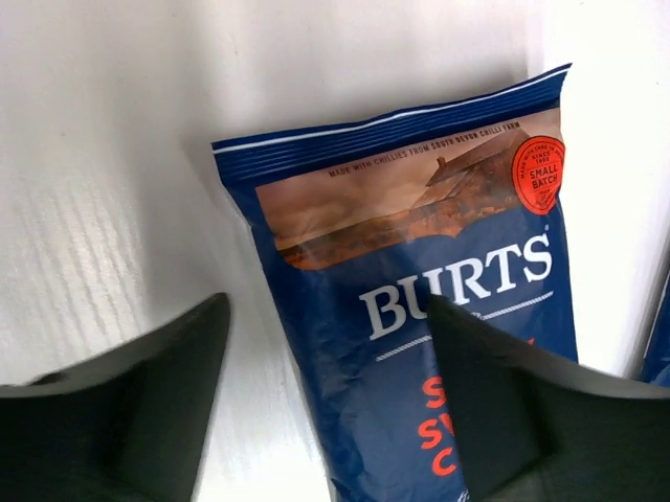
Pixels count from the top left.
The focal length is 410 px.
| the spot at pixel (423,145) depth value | 5.6 inches |
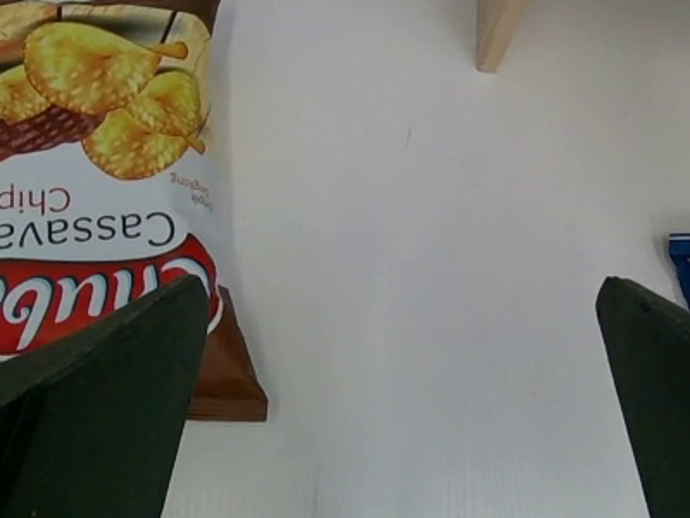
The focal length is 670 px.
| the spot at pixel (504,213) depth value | 17.6 inches |
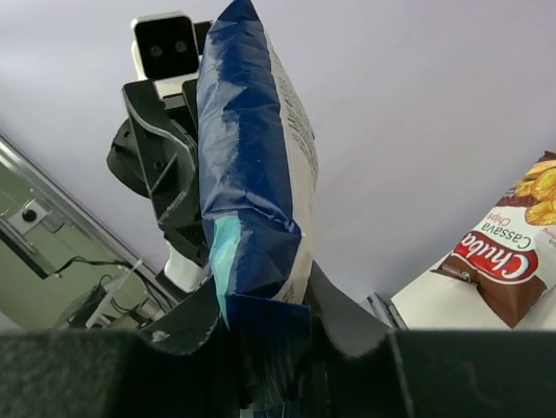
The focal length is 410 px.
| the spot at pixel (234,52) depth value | 4.8 inches |
